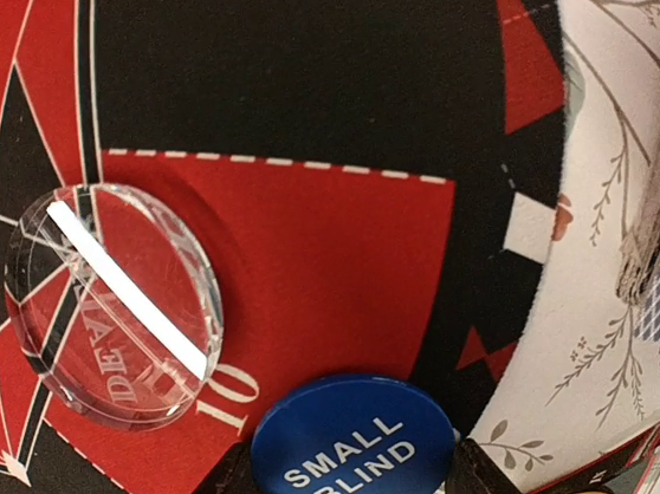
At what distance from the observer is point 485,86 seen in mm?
72

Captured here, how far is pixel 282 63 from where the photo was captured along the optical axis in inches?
2.94

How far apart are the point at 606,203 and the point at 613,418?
6.2 centimetres

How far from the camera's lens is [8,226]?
87 millimetres

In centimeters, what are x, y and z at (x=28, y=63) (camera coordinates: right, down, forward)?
(-7.9, -4.8, 7.8)

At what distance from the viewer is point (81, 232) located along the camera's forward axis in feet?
0.26

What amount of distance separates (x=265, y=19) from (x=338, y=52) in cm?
1.7

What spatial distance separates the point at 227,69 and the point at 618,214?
9.2cm

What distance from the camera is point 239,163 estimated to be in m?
0.08

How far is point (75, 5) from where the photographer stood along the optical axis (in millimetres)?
74

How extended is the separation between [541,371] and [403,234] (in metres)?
0.05

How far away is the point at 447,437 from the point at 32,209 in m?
0.11

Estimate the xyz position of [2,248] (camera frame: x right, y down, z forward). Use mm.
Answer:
(-93, 0, 89)

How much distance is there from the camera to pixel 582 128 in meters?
0.07

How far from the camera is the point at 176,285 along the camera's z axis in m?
0.08

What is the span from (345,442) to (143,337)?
0.168ft

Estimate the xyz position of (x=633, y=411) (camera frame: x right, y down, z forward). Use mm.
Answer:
(87, 47, 86)

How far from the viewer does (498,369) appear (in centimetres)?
8.3
